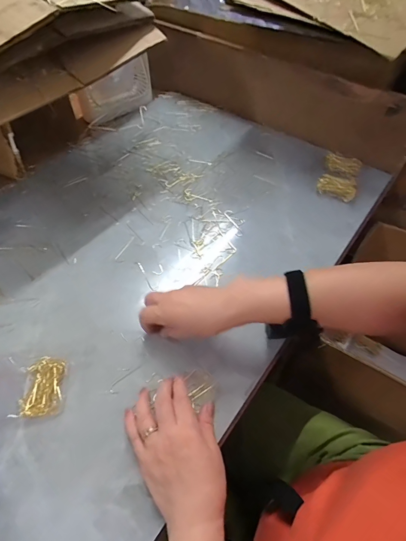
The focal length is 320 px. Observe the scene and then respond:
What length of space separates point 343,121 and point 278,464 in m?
0.671

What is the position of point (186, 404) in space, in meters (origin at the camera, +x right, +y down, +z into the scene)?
(-0.018, 0.151, 0.365)

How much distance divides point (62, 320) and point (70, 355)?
59 mm

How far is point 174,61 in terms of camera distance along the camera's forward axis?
85.1 centimetres

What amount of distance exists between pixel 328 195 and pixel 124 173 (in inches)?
16.46

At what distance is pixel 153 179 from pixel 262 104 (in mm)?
353

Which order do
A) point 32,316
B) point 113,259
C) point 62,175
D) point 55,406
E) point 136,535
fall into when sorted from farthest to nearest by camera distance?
point 62,175, point 113,259, point 32,316, point 55,406, point 136,535

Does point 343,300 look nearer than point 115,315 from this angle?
Yes

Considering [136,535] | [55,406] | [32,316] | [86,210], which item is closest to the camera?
[136,535]

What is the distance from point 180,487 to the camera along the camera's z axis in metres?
0.308

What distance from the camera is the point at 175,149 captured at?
74.1cm

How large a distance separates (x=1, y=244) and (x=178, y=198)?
0.319m

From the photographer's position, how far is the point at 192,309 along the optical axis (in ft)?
1.253

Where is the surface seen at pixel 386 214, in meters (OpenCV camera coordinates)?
(0.461, -0.142, 0.814)

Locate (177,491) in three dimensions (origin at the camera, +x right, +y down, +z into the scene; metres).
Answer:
(-0.024, 0.210, 0.308)

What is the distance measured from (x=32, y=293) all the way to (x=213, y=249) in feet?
0.958

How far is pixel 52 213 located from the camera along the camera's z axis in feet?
1.950

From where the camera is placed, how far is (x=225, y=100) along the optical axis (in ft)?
2.828

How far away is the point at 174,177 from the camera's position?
67.1 cm

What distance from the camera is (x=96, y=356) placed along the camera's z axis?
0.434 m

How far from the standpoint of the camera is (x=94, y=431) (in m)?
0.383

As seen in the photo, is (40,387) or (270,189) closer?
(40,387)
